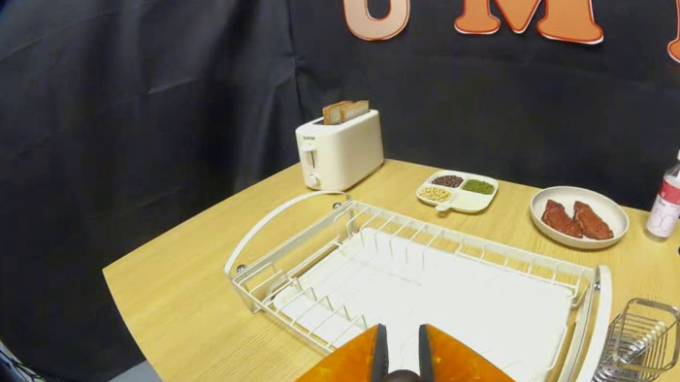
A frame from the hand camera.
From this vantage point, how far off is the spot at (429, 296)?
The depth is 365 mm.
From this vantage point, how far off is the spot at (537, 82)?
The depth is 565 mm.
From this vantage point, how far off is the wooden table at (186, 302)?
The depth is 429 mm.
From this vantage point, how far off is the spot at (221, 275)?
The depth is 487 mm.
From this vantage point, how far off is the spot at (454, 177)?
The depth is 683 mm.
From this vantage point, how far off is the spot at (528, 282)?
The depth is 341 mm.
